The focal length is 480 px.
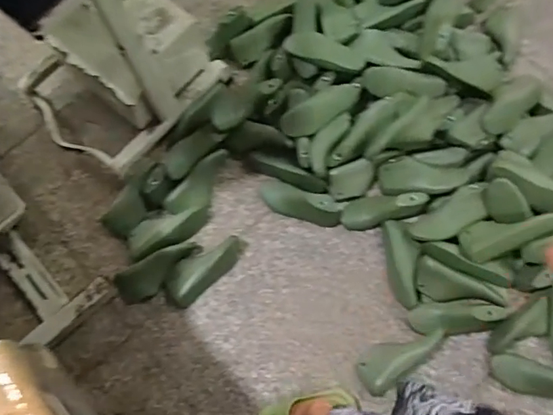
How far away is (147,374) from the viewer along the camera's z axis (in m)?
1.04

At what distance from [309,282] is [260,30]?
2.186ft

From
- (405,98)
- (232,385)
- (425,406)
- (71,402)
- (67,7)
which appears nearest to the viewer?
(71,402)

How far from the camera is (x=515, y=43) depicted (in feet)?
4.01

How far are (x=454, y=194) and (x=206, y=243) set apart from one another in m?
0.57

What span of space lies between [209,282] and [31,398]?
2.367ft

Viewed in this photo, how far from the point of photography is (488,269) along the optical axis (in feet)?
3.40

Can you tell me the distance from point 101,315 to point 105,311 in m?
0.01

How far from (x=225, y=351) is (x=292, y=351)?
14.5 centimetres

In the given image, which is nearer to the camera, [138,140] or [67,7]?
[67,7]

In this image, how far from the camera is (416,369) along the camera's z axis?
102.3cm

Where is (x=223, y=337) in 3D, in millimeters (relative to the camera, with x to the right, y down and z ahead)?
(-117, 286, 1062)

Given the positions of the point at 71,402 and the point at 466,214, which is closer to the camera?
the point at 71,402

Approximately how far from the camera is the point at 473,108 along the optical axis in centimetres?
114.3

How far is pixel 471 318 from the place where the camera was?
1.00 m

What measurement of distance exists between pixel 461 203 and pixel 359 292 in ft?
0.97

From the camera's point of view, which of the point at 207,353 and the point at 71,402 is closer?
the point at 71,402

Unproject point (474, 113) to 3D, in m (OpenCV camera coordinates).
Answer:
(0.449, -0.213, 1.101)

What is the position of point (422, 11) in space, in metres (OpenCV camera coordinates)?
(0.366, -0.491, 1.217)

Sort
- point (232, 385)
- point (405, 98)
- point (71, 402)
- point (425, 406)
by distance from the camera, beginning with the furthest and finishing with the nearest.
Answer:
point (405, 98)
point (232, 385)
point (425, 406)
point (71, 402)

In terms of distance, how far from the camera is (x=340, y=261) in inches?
44.08

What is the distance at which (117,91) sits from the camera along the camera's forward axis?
1.09m

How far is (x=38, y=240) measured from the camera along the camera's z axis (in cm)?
114.9
